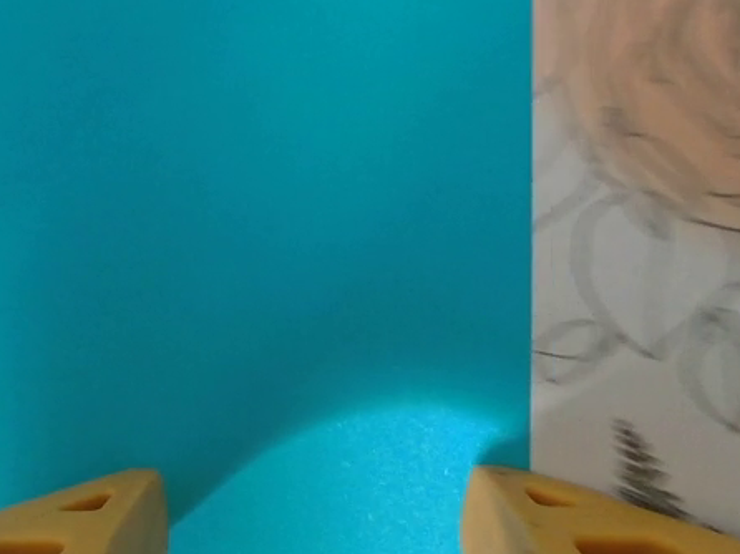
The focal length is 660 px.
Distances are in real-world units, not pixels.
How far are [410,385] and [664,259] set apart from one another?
0.039m

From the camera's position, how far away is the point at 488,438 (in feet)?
0.297

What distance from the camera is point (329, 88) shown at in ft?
0.271

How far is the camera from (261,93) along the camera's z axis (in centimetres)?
8.7

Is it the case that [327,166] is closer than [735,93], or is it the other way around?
[735,93]

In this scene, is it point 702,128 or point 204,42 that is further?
point 204,42

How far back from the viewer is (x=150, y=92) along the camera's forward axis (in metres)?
0.092

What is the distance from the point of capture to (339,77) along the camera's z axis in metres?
0.082

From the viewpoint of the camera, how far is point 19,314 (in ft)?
0.362

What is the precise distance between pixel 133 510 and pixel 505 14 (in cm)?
7.1

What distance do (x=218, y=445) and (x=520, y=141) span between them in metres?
0.070

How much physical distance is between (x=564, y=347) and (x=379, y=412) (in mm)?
31

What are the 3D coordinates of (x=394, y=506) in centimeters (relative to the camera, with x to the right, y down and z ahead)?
(0.4, 3.6, 10.3)

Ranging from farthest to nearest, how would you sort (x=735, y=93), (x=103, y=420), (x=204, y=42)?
(x=103, y=420), (x=204, y=42), (x=735, y=93)

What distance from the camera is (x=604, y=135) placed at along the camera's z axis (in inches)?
2.73

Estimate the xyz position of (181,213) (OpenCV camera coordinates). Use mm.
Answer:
(-29, -10, 98)

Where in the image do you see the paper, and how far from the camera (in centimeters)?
(165,163), 9.6 centimeters

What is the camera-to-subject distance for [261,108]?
88mm
